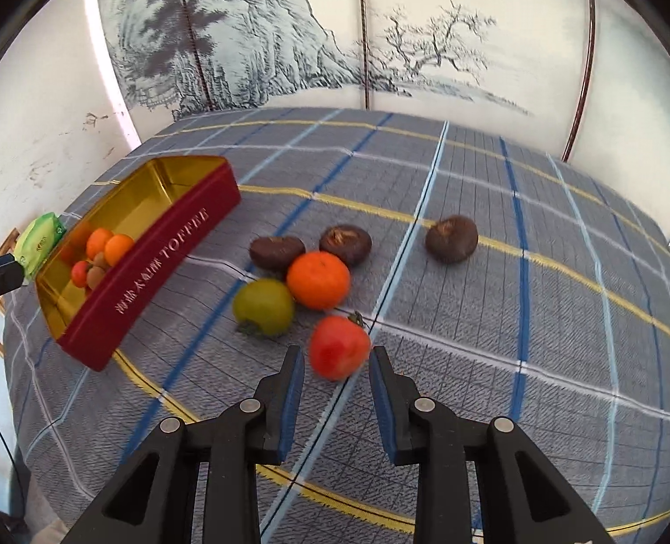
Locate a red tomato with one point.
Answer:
(338, 353)

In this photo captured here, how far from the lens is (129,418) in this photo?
0.121 meters

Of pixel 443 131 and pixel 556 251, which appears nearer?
pixel 556 251

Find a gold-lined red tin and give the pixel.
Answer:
[171,250]

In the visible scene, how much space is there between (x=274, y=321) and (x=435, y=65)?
1.967ft

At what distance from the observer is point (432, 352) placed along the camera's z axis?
15.1 cm

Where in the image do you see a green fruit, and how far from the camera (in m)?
(264,306), 0.145 m

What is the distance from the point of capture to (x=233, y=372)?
0.492ft

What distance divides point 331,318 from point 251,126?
45.5cm

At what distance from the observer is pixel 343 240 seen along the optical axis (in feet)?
0.617

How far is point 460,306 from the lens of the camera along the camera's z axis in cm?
17.0

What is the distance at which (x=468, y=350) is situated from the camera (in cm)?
14.9

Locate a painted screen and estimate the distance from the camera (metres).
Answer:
(337,53), 0.479 metres

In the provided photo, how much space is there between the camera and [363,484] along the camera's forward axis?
0.105m

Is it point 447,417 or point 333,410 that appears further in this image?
point 333,410

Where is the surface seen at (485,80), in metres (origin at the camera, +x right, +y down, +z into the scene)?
(0.312, -0.408, 0.391)

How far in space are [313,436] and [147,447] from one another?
9.4cm

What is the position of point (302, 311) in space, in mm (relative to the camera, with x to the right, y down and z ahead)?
(-21, 26, 176)

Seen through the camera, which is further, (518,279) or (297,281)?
(518,279)

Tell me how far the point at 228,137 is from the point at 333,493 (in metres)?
0.512

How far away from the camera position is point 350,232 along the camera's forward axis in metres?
0.191
